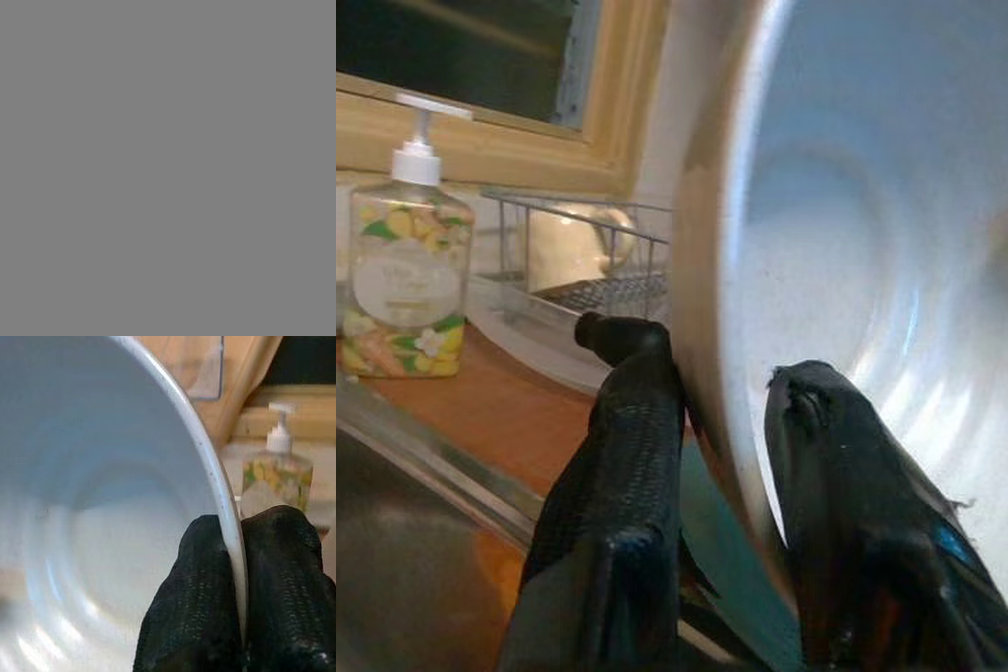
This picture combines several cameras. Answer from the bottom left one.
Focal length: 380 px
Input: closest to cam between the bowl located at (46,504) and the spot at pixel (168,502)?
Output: In the comparison between the bowl located at (46,504) and the spot at pixel (168,502), the closer to the camera is the spot at pixel (168,502).
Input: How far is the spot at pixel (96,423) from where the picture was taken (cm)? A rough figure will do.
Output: The spot at pixel (96,423) is at a depth of 14 cm.
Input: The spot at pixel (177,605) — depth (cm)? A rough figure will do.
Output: From the lens, the spot at pixel (177,605) is about 6 cm away.
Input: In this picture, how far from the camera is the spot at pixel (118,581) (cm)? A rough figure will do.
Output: Relative to the camera, the spot at pixel (118,581) sits at a depth of 16 cm.
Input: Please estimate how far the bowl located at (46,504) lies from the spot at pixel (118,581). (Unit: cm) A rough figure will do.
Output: The bowl located at (46,504) and the spot at pixel (118,581) sit about 5 cm from each other.
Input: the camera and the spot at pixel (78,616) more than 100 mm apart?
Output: yep
